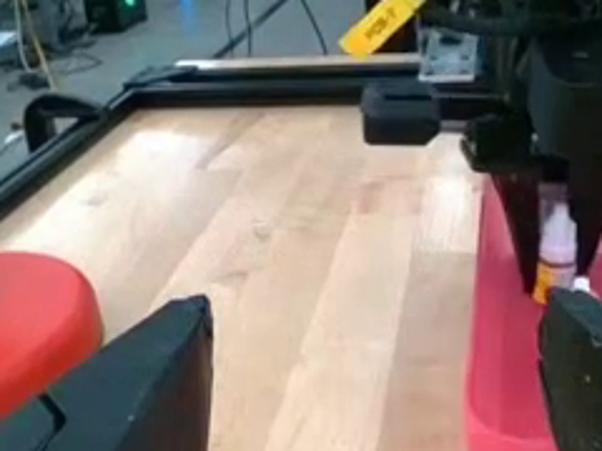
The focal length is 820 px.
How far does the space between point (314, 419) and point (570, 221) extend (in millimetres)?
144

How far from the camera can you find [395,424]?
13.97 inches

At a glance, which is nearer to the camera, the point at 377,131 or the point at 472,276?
the point at 377,131

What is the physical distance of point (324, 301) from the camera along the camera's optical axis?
450 mm

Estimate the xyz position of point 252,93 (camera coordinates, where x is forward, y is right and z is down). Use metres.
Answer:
(0.772, -0.047, -0.127)

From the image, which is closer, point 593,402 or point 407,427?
point 593,402

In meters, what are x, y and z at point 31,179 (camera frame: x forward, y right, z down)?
(0.631, -0.211, -0.037)

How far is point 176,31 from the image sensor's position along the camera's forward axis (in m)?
3.533

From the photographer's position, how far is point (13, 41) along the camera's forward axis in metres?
3.432

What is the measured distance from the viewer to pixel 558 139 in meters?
0.305

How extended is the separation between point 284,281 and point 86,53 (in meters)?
3.119

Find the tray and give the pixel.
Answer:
(520, 439)

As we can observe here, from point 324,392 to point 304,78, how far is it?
18.05 inches

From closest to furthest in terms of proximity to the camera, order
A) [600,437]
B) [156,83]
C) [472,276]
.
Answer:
[600,437] < [472,276] < [156,83]

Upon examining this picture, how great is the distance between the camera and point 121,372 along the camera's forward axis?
0.081 m

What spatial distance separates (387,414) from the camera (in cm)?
36.2

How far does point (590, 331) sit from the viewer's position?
9.1 cm

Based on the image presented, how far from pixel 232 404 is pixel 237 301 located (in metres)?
0.091
